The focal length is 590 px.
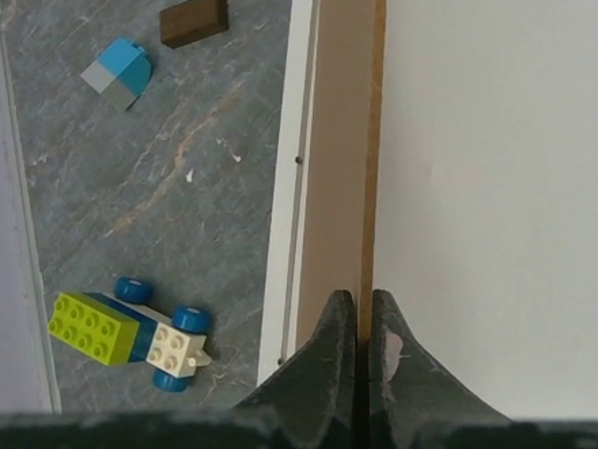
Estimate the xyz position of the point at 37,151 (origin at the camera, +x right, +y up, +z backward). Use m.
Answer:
(-0.245, 0.069, -0.592)

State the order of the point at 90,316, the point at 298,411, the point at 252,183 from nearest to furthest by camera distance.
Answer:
1. the point at 298,411
2. the point at 90,316
3. the point at 252,183

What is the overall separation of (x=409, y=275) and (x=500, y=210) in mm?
75

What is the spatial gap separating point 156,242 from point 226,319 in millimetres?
95

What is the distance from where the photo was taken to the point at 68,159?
569 millimetres

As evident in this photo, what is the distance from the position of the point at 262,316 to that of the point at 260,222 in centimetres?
7.1

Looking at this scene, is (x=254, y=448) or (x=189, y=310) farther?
(x=189, y=310)

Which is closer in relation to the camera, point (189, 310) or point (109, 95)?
point (189, 310)

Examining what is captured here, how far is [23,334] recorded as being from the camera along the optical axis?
2.017 ft

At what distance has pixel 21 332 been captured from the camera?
2.021 feet

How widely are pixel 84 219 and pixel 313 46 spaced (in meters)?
0.26

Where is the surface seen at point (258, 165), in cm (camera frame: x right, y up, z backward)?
(-2.9, 4.6, -46.3)

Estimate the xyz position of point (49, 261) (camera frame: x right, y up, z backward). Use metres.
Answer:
(-0.224, -0.034, -0.564)

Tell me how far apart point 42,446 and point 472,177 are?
370 millimetres

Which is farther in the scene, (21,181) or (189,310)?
(21,181)

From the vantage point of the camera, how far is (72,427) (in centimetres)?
3.6

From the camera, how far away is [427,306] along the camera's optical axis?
0.38m

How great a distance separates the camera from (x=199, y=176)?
0.49m

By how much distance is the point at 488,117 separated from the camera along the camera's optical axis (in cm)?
37.8

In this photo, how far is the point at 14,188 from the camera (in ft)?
2.00

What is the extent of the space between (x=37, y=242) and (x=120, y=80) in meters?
0.18

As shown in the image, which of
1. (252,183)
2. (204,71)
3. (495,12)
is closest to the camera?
(495,12)

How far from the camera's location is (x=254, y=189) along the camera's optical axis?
1.515 ft
